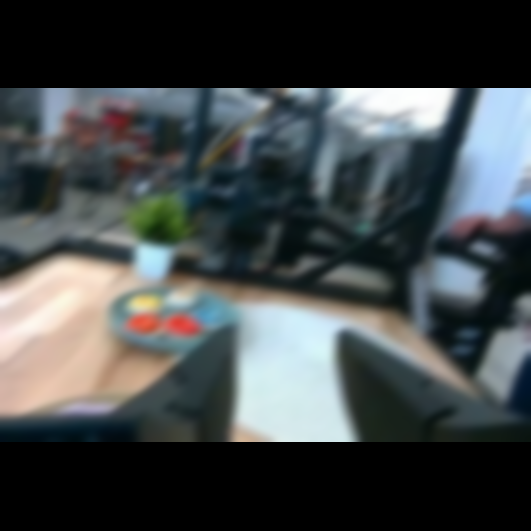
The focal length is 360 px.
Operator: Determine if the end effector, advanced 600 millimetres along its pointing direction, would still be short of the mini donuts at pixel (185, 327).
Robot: no
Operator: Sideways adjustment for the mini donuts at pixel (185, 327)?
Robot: 95 millimetres to the left
